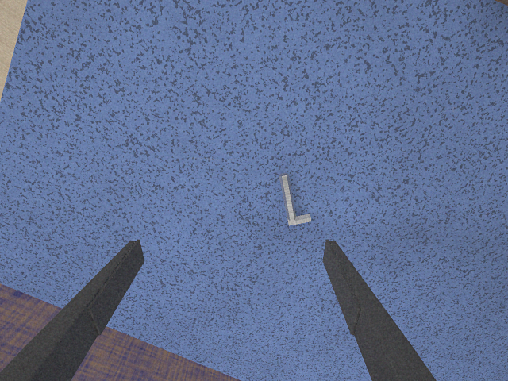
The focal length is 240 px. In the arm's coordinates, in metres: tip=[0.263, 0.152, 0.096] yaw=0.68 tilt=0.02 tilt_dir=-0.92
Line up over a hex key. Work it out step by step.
Hex key: pixel (290, 202)
Where the gripper would land: (238, 205)
Error right in the image ≈ 0.035 m
Error up in the image ≈ 0.005 m
Image right, in the arm's axes = (cos(yaw), sin(yaw)) = (cos(0.68), sin(0.68)) = (0.778, 0.629)
Image up, in the arm's axes = (-sin(yaw), cos(yaw)) = (-0.629, 0.778)
Move = error right × image right + error up × image up = 0.035 × (0.778, 0.629) + 0.005 × (-0.629, 0.778) = (0.024, 0.026) m
Target = tip + move = (0.263, 0.152) + (0.024, 0.026) = (0.287, 0.178) m
Distance to move = √(0.024² + 0.026²) = 0.035 m
Lined up before moving (within 0.02 m)? 0.035 ≥ 0.02, so no
